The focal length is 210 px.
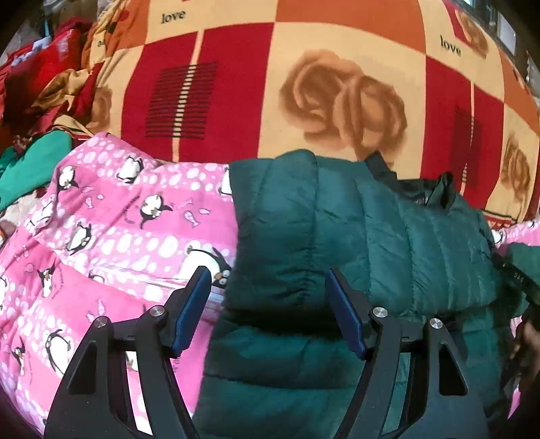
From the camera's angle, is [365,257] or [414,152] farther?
[414,152]

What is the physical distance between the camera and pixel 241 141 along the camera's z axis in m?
0.289

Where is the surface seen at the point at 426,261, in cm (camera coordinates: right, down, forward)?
(15.3, 3.9, 15.5)

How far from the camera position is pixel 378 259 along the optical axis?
0.517 feet

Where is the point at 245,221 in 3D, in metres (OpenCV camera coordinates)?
(-0.018, 0.000, 0.173)

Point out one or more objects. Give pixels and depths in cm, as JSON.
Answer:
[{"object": "black collar", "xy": [415, 189], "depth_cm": 25.8}, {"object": "dark green puffer jacket", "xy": [338, 243], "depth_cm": 16.3}, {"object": "pink penguin-print quilt", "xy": [111, 230], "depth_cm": 20.3}]

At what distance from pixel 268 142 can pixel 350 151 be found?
120 mm

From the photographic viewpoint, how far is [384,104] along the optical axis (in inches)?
9.50

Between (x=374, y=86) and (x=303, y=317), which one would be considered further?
(x=374, y=86)

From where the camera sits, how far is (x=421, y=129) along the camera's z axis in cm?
24.4

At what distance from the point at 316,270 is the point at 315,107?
0.753 feet

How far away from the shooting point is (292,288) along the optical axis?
5.52 inches

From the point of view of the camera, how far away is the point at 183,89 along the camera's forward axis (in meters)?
0.274

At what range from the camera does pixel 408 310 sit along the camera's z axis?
131mm

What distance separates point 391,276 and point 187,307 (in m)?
0.153

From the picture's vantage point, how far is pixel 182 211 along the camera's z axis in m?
0.225

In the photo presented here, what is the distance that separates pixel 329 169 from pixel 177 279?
21.8 cm

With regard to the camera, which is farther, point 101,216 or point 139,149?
point 139,149
